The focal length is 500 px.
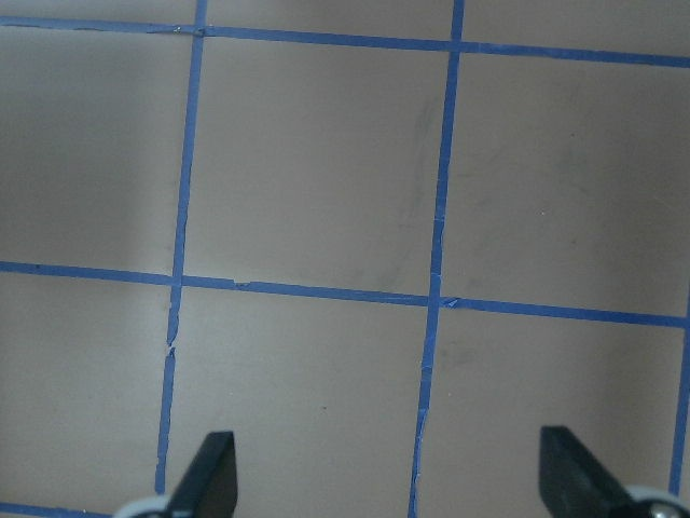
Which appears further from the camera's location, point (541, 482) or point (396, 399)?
point (396, 399)

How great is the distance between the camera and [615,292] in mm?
461

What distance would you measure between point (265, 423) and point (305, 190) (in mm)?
224

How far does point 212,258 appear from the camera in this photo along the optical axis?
0.476 meters

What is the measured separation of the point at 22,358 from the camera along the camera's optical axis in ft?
1.586

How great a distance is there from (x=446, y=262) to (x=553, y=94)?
0.601ft

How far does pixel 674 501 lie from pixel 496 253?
282 mm

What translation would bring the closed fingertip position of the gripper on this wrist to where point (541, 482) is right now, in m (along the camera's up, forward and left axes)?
(-0.006, -0.016, -0.044)

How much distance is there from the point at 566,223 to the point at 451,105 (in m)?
0.153

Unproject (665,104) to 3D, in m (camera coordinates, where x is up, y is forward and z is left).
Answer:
(0.143, 0.457, -0.292)

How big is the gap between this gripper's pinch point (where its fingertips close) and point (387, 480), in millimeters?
346

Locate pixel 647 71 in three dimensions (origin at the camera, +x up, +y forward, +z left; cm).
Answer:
(17.3, 45.7, -27.6)

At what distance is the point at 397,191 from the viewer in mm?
468

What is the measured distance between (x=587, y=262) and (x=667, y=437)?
178 mm

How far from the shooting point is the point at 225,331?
47.6cm

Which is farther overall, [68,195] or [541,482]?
[68,195]

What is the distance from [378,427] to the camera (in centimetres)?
47.1

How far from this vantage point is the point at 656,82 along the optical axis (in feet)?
1.499

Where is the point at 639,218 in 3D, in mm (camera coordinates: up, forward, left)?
(39, 459, -269)

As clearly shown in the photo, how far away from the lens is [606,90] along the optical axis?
459mm

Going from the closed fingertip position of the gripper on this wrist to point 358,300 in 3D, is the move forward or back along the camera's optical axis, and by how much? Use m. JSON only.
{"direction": "forward", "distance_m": 0.310}

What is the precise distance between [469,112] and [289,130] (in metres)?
0.168

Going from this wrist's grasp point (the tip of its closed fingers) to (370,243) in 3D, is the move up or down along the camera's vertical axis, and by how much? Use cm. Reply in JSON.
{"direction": "up", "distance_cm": 7.4}

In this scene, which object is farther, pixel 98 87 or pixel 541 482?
pixel 98 87

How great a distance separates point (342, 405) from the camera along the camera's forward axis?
1.550 feet
